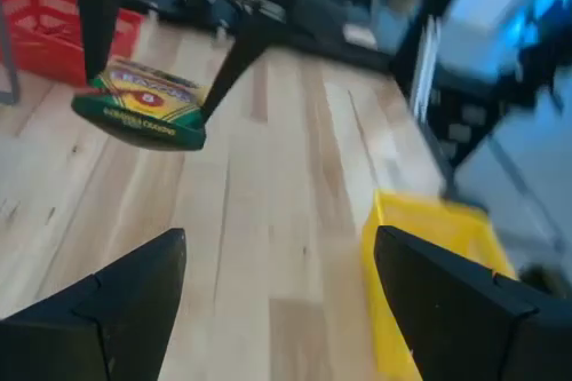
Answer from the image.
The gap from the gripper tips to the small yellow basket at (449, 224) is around 11.4 inches.
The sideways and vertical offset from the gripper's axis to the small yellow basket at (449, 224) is 6.8 inches right and 4.0 inches down.
